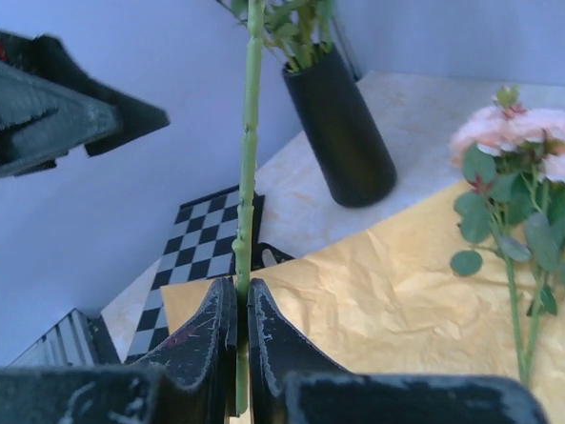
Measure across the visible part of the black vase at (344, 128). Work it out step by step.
Physical span ≈ 8.4 cm
Opposite edges: (309, 143), (372, 117)
Span in the image = sqrt((372 - 309)^2 + (143 - 117)^2) = 68 px
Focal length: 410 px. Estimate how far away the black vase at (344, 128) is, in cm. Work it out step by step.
Depth = focal length * physical span / span in the image = 410 * 8.4 / 68 = 50.6 cm
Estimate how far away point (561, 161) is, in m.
0.400
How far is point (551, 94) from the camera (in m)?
0.550
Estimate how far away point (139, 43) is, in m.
0.650
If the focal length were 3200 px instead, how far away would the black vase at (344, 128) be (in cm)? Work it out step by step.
Depth = focal length * physical span / span in the image = 3200 * 8.4 / 68 = 395.3 cm
